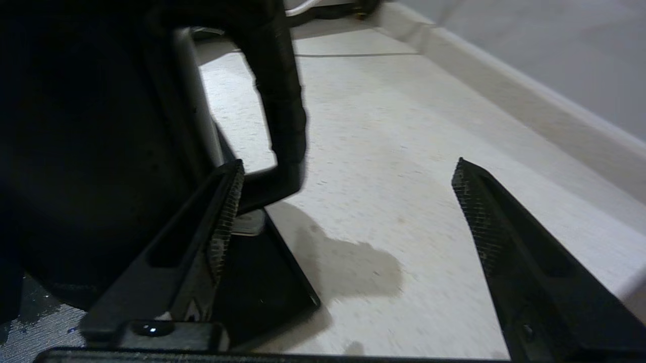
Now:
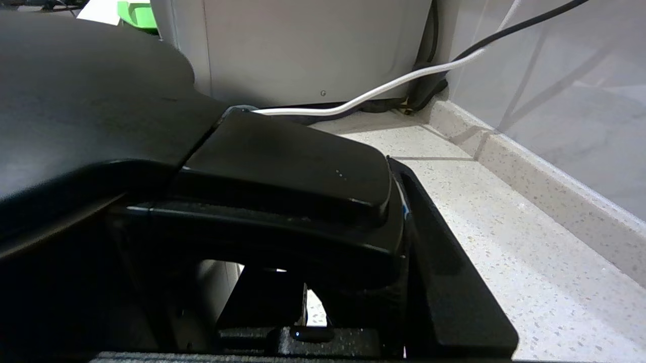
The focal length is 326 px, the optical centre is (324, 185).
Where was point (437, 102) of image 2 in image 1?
[385, 3]
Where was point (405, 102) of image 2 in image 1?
[357, 6]
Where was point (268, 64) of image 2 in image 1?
out of view
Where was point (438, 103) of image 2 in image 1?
[386, 4]
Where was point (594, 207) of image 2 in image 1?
[506, 77]
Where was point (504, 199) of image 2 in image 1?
[442, 82]
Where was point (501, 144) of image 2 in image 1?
[439, 36]
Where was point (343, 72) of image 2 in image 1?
out of view
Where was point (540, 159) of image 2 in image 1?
[469, 45]
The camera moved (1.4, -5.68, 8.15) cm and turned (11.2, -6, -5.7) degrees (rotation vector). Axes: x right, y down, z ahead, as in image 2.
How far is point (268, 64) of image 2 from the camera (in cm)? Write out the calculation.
Same point in image 1: out of view, so can't triangulate
Depth by eye ~ 42.9 cm
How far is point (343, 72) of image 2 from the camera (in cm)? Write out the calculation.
Same point in image 1: out of view, so can't triangulate
Depth by eye ~ 48.6 cm
